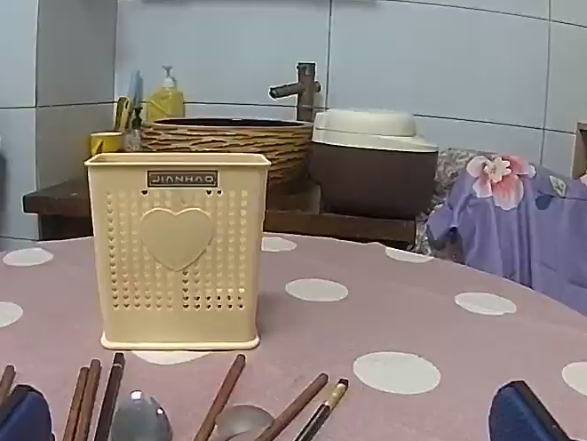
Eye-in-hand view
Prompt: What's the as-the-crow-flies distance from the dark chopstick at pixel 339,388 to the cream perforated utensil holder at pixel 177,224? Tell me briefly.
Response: Roughly 17.4 centimeters.

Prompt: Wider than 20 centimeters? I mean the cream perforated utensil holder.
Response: No

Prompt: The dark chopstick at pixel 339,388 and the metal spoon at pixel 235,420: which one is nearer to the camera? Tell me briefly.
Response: That would be the metal spoon.

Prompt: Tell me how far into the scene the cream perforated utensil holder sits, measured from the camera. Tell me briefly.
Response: That's 41.6 centimeters.

